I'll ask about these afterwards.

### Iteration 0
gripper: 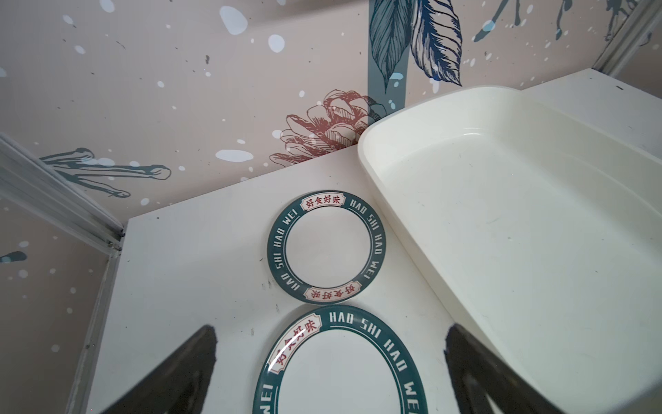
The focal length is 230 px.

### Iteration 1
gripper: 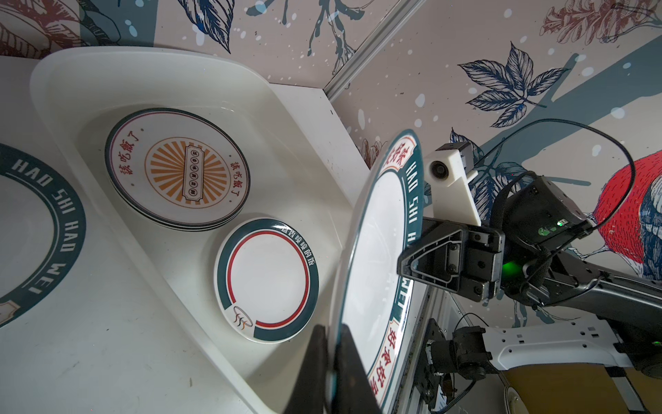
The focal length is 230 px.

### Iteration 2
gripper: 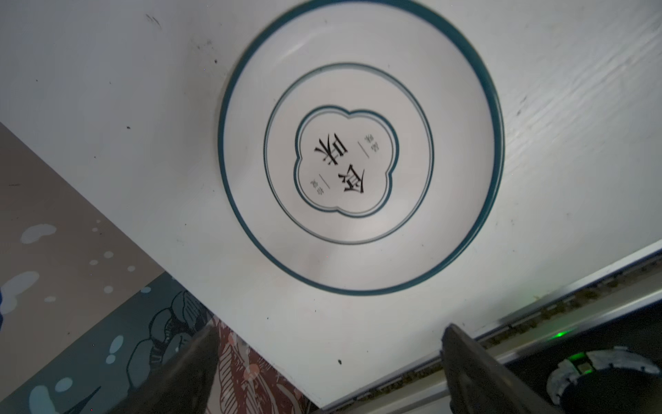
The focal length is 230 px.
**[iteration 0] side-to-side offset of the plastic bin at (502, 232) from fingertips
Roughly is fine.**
26 cm right.

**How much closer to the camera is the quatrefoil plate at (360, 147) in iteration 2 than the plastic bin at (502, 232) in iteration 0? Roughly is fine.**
19 cm.

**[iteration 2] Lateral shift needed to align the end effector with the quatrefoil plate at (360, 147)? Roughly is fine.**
2 cm right.

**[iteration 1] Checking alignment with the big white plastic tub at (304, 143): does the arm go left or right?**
Left.

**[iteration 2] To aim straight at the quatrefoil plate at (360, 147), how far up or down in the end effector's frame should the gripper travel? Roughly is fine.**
5 cm up.

